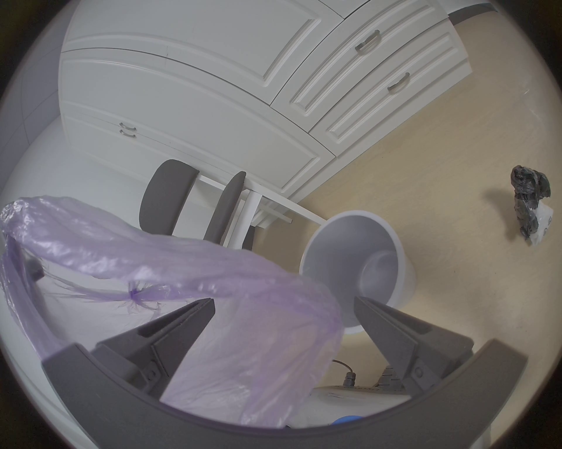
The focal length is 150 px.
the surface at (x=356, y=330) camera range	19.0 cm.
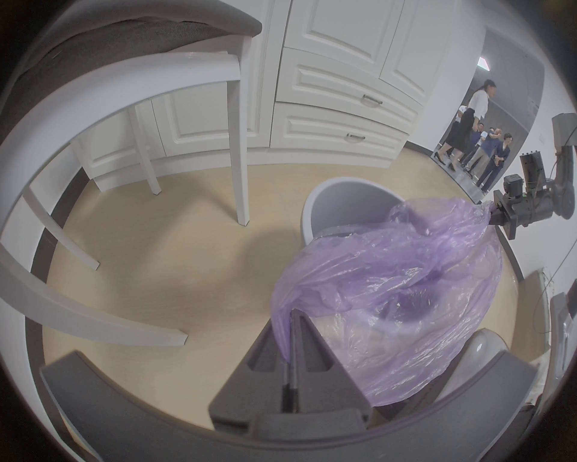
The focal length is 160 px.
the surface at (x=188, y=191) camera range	48.7 cm.
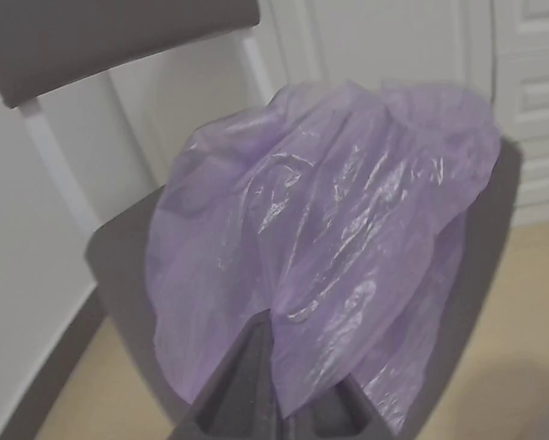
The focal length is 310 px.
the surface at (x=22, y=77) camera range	24.9 cm.
